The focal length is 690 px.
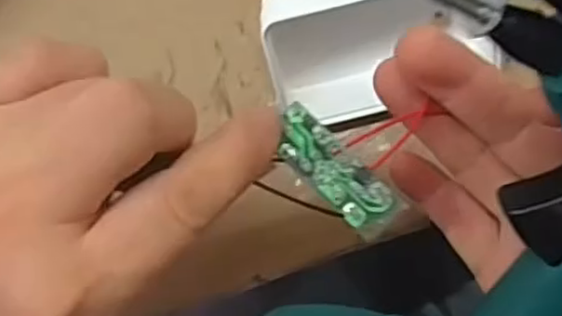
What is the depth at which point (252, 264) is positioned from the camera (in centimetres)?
29.3

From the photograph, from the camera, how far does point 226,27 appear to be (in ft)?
1.021

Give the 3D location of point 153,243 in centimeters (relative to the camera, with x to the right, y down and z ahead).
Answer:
(-3.1, 2.1, 17.0)

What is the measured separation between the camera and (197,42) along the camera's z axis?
1.021 ft

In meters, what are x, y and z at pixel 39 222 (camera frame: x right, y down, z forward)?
(-0.056, 0.015, 0.160)

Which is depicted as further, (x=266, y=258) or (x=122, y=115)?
(x=266, y=258)

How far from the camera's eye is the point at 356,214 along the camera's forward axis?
7.87 inches

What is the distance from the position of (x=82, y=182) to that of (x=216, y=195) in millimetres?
35

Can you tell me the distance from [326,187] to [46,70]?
0.276 ft

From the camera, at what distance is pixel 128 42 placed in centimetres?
31.4

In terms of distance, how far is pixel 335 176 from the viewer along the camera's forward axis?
0.662 feet

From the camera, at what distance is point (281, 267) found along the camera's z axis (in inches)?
11.56

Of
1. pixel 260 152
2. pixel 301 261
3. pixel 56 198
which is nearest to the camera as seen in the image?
pixel 56 198

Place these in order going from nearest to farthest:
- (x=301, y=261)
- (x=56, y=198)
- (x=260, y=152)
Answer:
(x=56, y=198) → (x=260, y=152) → (x=301, y=261)

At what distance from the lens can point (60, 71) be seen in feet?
0.627

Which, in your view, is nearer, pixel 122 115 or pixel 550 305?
pixel 122 115

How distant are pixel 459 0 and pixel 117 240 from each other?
0.312 feet

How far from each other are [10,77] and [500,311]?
15.4 cm

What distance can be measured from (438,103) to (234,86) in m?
0.120

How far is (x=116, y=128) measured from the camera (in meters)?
0.162

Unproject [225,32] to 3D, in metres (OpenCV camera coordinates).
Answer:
(-0.025, -0.055, 0.311)

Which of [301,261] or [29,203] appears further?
[301,261]

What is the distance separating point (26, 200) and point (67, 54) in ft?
0.167
